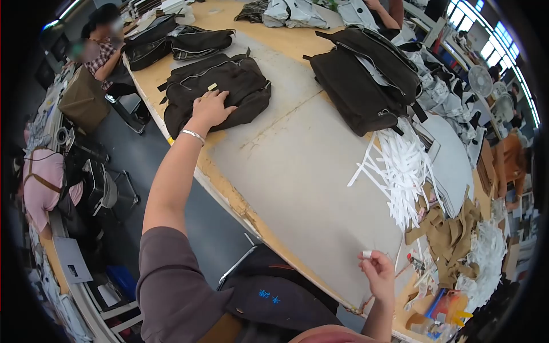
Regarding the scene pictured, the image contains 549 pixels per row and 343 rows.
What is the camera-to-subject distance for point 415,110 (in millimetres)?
312

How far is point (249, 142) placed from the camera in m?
0.438

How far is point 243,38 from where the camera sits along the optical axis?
0.602 meters

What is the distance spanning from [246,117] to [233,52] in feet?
1.114

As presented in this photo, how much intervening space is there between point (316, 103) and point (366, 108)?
6.43 inches

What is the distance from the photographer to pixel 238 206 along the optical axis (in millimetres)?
383

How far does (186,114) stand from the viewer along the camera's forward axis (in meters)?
0.392

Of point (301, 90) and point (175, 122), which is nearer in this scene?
point (175, 122)

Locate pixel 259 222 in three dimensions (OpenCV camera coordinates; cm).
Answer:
(-3.7, 11.9, 37.5)

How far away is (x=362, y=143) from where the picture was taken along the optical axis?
0.462 meters

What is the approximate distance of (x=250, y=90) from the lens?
1.424 feet

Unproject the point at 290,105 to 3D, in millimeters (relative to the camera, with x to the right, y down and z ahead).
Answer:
(40, -179, 481)

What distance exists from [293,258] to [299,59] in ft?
2.042

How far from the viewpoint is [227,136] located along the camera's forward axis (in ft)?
1.452

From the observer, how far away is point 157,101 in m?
0.480

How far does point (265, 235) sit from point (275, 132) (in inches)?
10.10

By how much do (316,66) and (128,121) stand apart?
163.0 centimetres

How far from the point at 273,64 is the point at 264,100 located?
0.214 m

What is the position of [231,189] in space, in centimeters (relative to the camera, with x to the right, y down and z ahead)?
(-10.3, 4.8, 39.8)
